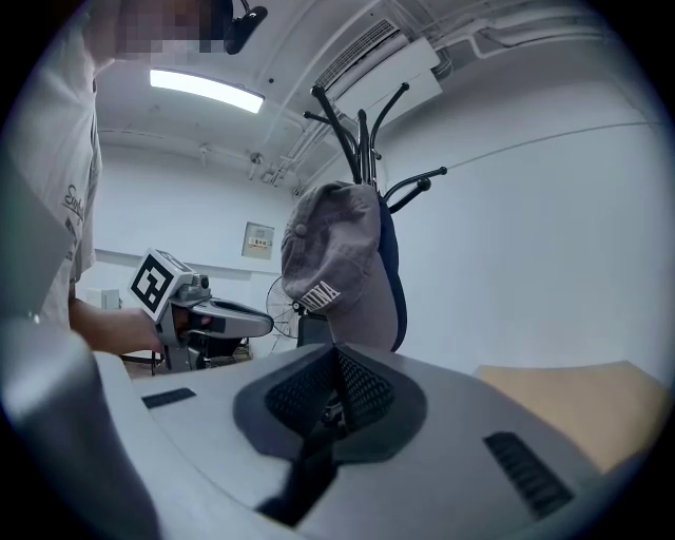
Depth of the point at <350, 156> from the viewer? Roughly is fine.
0.26 metres
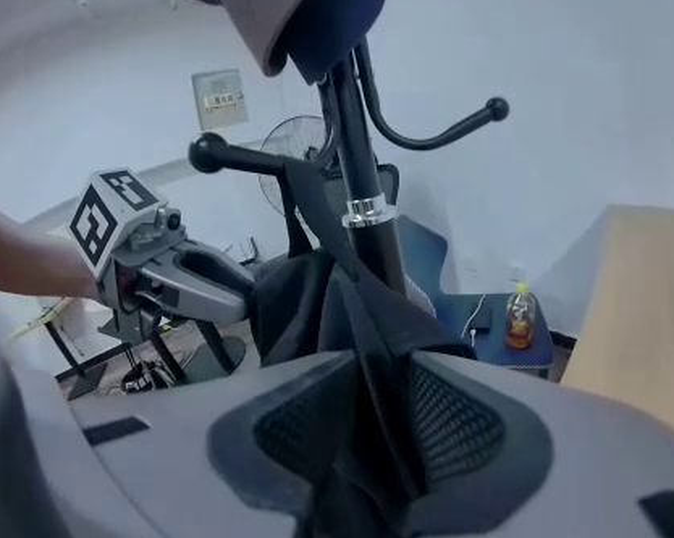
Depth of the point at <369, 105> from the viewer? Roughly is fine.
0.18 metres
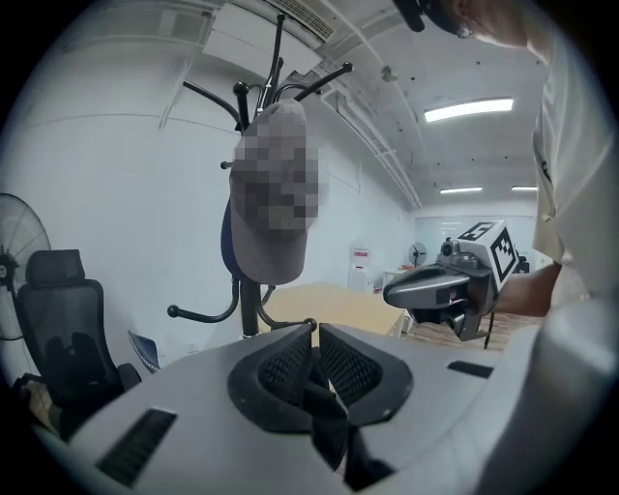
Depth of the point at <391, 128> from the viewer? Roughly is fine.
2.34 metres
